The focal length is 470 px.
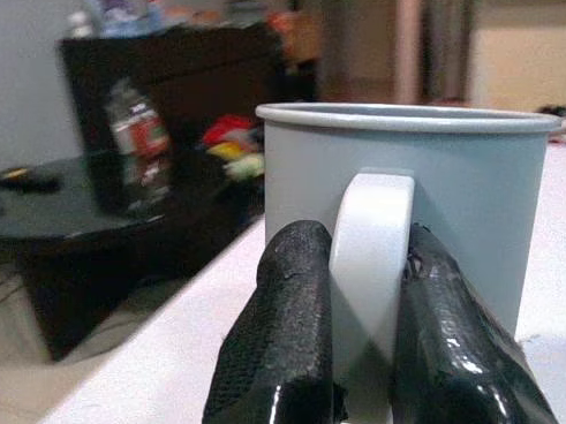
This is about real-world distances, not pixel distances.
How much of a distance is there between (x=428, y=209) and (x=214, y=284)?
0.928ft

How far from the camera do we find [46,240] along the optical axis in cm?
98.7

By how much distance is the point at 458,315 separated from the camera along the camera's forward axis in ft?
0.206

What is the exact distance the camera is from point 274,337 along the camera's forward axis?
0.062m

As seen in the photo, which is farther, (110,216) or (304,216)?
(110,216)

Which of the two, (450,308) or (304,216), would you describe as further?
(304,216)

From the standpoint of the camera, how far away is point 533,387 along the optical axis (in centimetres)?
5.9

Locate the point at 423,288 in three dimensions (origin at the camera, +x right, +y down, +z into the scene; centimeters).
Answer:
(2.1, 1.1, 6.9)

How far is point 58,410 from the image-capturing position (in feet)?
0.864

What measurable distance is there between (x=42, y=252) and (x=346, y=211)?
1.042 meters

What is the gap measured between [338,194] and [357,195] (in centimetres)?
2.1

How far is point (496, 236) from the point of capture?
0.108 metres

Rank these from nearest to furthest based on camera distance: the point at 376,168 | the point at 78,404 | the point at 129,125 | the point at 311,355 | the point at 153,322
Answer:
the point at 311,355 < the point at 376,168 < the point at 78,404 < the point at 153,322 < the point at 129,125

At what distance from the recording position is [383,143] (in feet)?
0.318

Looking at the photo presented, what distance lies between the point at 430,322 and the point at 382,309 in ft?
0.040

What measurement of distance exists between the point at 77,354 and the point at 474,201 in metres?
1.190

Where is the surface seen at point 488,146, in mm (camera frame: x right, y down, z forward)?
(44, -14, 98)

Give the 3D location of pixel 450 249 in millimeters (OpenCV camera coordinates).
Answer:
(39, 9, 106)

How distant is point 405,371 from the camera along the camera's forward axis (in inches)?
2.68

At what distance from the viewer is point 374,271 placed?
7.4 cm

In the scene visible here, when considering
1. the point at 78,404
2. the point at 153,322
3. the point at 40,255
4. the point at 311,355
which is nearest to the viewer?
the point at 311,355

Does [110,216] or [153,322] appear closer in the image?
[153,322]
